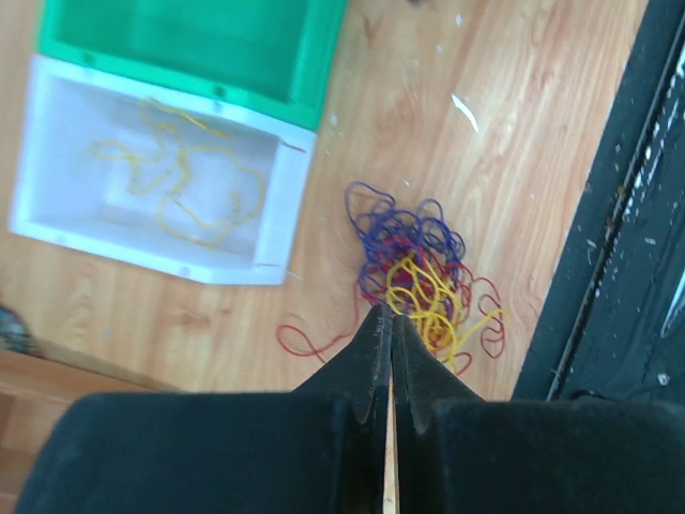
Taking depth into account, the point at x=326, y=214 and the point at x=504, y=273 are 16 cm apart.
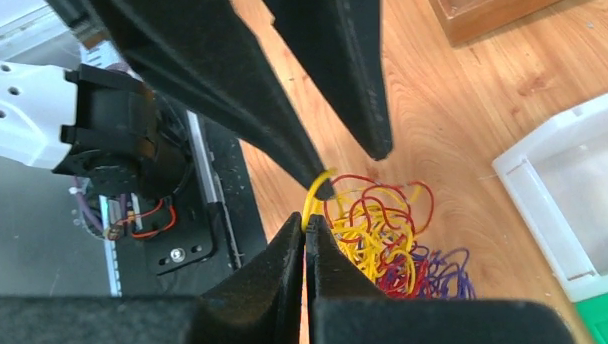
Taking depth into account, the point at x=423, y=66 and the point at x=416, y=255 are 19 cm apart.
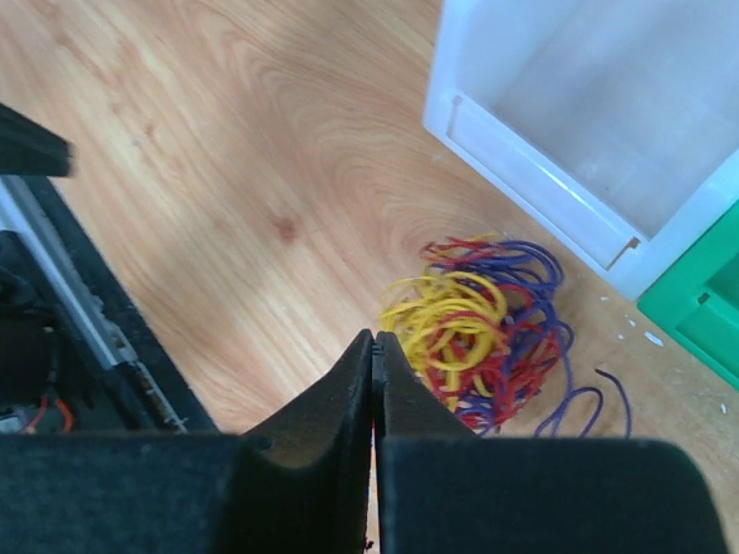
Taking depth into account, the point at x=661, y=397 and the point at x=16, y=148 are 24 cm apart.
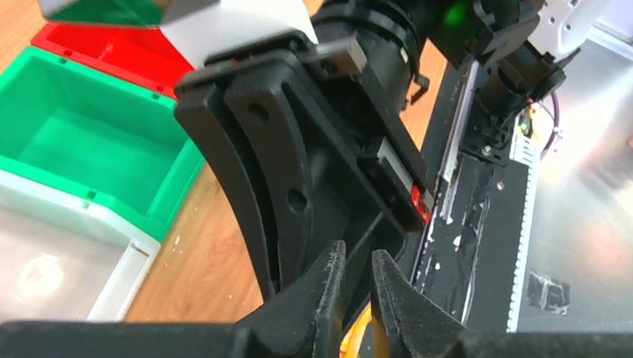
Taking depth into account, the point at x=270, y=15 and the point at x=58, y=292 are 38 cm apart.
